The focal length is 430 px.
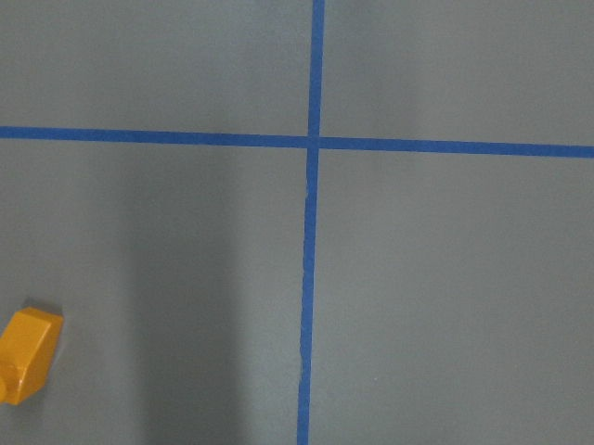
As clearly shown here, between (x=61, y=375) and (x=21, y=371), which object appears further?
(x=61, y=375)

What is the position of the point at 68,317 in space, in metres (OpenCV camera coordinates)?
(-0.195, 0.082, 0.364)

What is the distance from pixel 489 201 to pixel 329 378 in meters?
0.204

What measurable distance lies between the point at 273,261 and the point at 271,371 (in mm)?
94

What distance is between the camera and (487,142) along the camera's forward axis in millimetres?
363

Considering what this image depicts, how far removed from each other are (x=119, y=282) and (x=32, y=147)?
134mm

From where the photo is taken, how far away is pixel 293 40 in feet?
1.177

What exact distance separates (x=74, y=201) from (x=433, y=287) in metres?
0.313

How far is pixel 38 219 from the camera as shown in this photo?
361mm

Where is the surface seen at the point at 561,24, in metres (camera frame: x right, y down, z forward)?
(0.222, -0.167, 0.361)

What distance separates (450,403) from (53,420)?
0.341 meters

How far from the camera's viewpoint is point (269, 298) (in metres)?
0.365

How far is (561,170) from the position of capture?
1.198 ft

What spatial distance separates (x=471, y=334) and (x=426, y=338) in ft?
0.127

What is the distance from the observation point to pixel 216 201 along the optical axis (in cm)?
36.2

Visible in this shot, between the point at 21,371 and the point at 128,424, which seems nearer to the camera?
the point at 21,371

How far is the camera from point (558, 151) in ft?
1.194

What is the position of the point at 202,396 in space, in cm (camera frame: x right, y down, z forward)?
(-8.1, 15.0, 36.6)

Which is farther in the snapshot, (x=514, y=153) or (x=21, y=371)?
(x=514, y=153)

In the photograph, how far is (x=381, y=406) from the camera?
14.51 inches

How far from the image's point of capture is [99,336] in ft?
1.195
